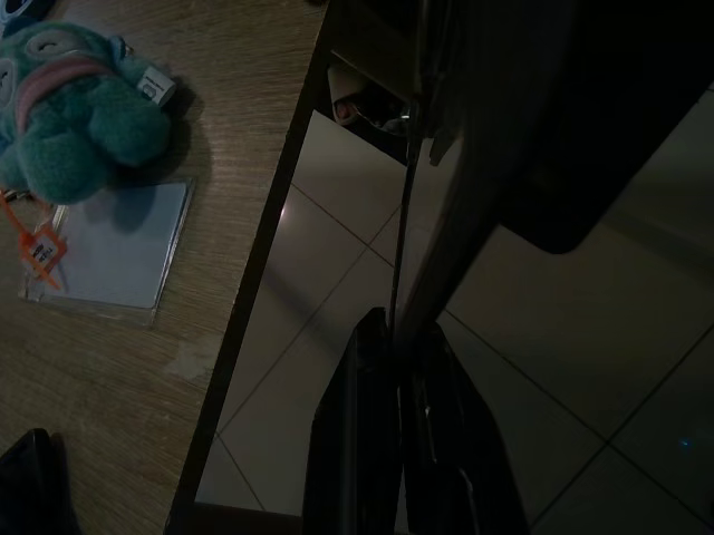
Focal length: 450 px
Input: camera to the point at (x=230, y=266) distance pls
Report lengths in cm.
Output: approx. 18.0 cm
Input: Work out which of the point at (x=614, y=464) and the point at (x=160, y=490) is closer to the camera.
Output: the point at (x=160, y=490)
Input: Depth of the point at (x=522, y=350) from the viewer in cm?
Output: approx. 82.3 cm
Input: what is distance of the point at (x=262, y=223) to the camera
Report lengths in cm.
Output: approx. 17.7 cm
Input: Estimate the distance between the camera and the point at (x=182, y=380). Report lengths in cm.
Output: approx. 18.2 cm
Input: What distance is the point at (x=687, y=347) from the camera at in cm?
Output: approx. 70.6 cm
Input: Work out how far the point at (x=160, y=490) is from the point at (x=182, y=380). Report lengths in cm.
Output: approx. 4.3 cm
